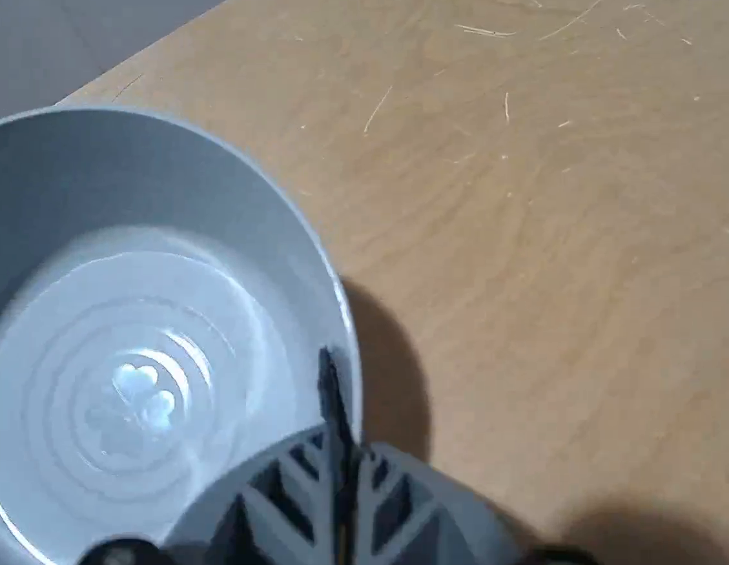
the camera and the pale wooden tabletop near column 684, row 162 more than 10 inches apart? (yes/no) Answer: no
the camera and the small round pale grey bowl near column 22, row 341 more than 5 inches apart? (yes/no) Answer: yes
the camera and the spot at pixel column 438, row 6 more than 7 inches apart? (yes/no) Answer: yes
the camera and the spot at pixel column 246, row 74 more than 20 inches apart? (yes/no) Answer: no
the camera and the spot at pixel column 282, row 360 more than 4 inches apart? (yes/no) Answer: yes
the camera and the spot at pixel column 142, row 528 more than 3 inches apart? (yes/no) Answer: yes
